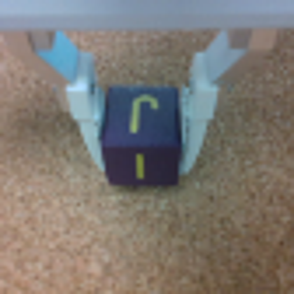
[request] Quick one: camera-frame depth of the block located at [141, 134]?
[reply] Approximately 7.1 in
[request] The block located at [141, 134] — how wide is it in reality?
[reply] Approximately 1.5 in
